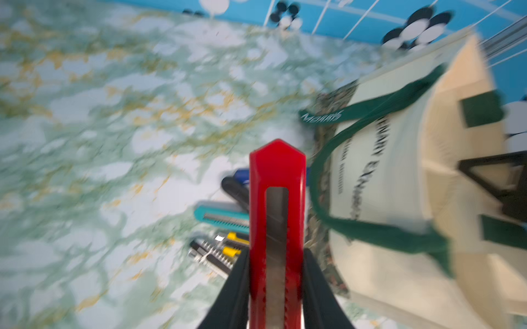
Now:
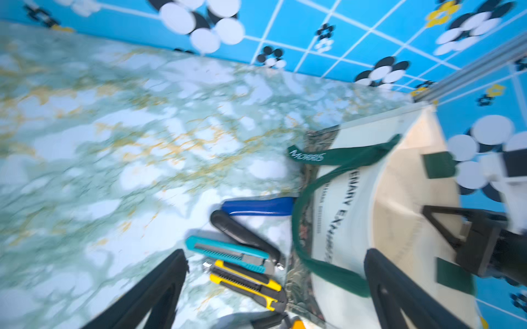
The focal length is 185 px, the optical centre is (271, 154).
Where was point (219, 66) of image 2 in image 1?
[229, 28]
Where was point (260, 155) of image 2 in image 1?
[274, 122]
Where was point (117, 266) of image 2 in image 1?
[131, 227]
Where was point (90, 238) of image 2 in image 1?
[105, 199]
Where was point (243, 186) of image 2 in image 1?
hidden
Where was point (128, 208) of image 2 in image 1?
[140, 171]
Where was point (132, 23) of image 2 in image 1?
out of view
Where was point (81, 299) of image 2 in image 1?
[98, 255]
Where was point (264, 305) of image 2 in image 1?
hidden
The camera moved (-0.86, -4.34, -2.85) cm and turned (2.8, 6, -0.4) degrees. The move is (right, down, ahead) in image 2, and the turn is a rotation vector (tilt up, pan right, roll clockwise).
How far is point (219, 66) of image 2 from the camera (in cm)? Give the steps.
In image 1: (229, 28)
Lens distortion: small, but non-square pixels can throw off triangulation
Depth by eye ~ 41.9 cm
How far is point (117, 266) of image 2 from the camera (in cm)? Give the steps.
In image 1: (131, 227)
Lens distortion: small, but non-square pixels can throw off triangulation
Depth by eye ~ 27.2 cm
